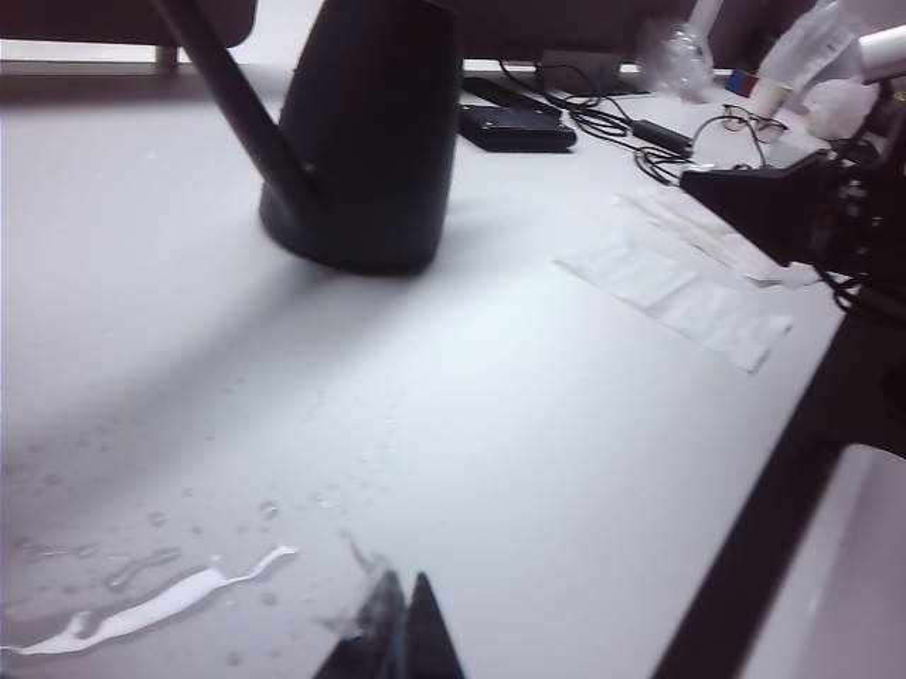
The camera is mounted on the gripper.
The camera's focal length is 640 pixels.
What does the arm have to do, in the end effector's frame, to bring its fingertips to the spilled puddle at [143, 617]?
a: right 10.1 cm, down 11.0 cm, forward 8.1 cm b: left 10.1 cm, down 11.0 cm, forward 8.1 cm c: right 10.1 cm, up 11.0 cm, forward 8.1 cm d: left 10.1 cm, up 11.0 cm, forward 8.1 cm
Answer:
b
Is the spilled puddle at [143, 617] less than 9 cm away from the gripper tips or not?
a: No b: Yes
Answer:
a
